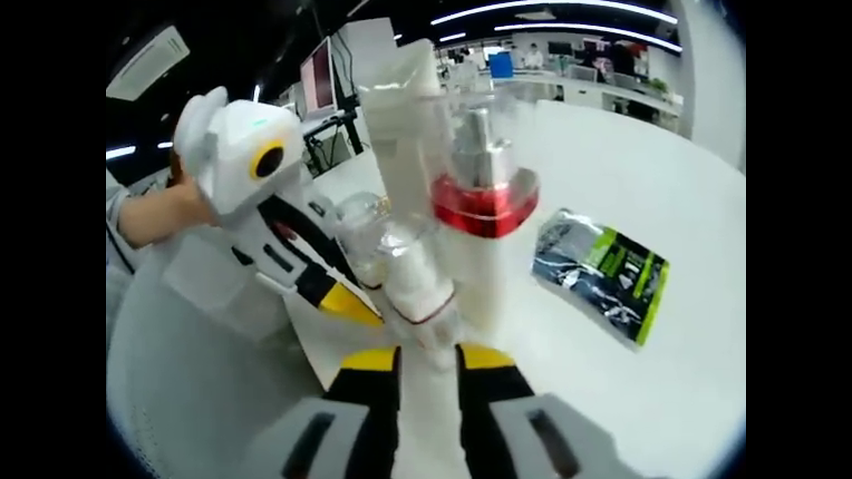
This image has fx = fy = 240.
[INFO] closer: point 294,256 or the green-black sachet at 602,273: Point 294,256
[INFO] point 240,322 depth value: 8.9 inches
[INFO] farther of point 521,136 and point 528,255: Point 521,136
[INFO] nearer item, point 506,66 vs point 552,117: Point 552,117
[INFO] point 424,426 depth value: 4.8 inches
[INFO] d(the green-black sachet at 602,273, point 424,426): 7.8 inches
